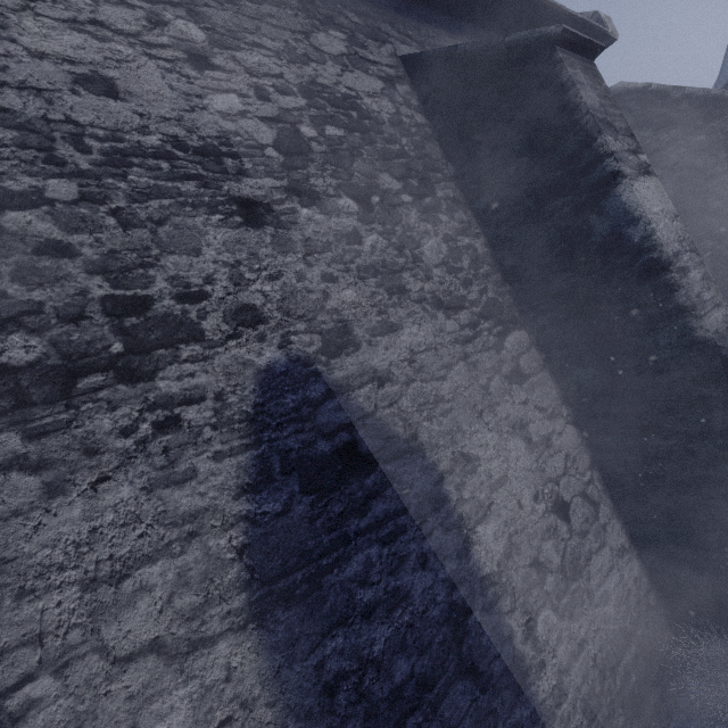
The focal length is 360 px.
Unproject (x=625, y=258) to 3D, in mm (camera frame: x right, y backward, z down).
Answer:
(1848, -2576, -745)

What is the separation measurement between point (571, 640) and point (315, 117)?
4.10m

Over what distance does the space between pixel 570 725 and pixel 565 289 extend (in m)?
2.92

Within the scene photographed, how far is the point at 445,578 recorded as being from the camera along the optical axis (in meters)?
2.11

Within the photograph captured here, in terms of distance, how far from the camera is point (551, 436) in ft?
9.65

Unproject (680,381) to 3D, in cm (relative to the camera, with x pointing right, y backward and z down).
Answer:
(219, -251, 12)

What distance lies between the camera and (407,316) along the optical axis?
259 centimetres

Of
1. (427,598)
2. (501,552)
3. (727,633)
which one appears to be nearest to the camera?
(427,598)

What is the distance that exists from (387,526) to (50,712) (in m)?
1.47

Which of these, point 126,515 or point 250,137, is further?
point 250,137

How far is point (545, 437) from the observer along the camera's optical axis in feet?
9.53

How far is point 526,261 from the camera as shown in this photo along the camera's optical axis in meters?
3.15

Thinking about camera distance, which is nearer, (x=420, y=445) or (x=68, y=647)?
(x=68, y=647)

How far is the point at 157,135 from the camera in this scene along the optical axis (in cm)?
209

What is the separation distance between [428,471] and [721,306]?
241cm

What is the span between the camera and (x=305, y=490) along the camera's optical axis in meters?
1.88

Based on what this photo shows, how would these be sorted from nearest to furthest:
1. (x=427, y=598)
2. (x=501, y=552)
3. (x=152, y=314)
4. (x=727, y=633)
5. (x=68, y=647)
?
(x=68, y=647) → (x=152, y=314) → (x=427, y=598) → (x=501, y=552) → (x=727, y=633)

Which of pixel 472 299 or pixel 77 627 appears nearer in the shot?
pixel 77 627

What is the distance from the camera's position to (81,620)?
1.35m

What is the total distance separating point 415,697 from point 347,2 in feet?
17.6

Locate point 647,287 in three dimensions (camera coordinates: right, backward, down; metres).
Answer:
(1.96, -2.52, -0.53)

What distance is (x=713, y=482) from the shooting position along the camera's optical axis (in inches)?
99.3

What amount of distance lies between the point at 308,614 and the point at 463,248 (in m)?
2.84
